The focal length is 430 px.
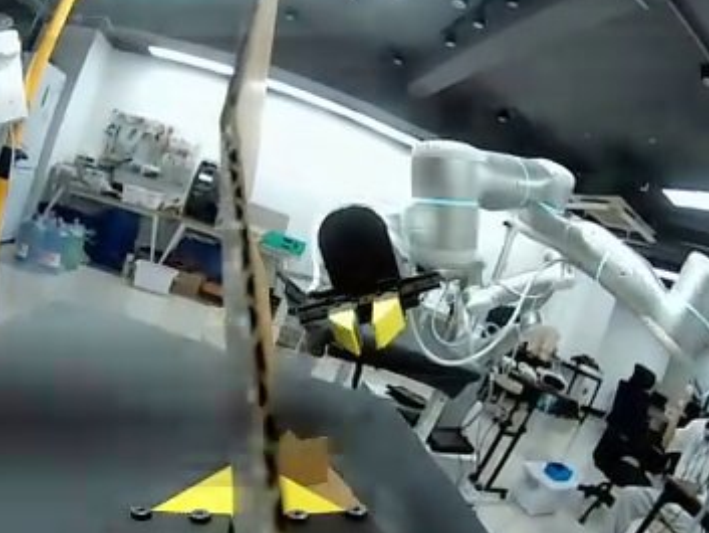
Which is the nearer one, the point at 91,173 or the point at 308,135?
the point at 91,173

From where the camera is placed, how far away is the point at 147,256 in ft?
13.431

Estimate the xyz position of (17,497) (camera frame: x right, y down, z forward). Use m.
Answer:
(-0.235, 0.166, 0.198)

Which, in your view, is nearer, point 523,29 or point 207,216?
point 523,29

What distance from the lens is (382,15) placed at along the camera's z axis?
11.765ft

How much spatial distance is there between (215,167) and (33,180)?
198.8 cm

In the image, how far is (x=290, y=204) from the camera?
4.924 m

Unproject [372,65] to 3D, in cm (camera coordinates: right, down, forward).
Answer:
(32.5, -238.5, 468.5)

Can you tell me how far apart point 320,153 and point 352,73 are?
3.492ft

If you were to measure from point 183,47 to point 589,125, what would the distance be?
458.8 centimetres

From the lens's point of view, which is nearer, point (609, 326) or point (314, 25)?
point (314, 25)

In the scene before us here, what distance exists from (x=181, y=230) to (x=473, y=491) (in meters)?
3.603

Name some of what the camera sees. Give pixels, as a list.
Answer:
- cardboard (252, 246)

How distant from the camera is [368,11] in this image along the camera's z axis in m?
3.571

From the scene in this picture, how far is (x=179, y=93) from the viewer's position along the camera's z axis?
14.517ft

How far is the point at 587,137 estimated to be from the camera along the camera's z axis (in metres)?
4.443

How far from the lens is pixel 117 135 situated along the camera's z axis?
4247 millimetres

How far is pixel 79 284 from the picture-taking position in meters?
2.968
